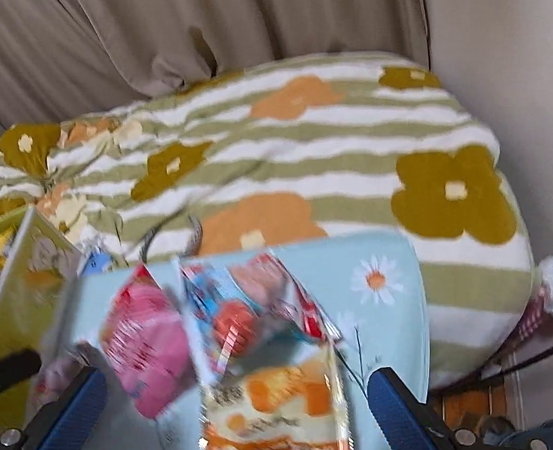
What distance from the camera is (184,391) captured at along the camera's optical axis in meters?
0.249

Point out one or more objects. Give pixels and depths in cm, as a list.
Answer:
- orange-and-white packet (282, 422): 17.5 cm
- bedspread (286, 137): 77.4 cm

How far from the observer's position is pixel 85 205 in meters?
0.797

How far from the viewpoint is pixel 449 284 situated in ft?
1.502

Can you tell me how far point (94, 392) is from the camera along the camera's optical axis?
8.1cm

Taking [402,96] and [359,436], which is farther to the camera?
[402,96]

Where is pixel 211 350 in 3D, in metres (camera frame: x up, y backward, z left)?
(-0.086, -0.197, 0.044)

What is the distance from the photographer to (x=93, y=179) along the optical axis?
918 millimetres

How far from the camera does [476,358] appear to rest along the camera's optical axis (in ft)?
1.510

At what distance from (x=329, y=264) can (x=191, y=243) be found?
38.6 cm

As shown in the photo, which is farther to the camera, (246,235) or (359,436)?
(246,235)

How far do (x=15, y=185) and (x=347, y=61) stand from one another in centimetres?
139.3

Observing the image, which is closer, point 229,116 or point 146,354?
point 146,354

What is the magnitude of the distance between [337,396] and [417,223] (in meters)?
0.422

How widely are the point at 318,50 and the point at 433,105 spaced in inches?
25.89

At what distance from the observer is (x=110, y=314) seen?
251 mm

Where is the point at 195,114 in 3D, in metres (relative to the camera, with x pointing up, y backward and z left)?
(0.385, -0.981, 0.261)

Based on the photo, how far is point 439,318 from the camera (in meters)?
0.453
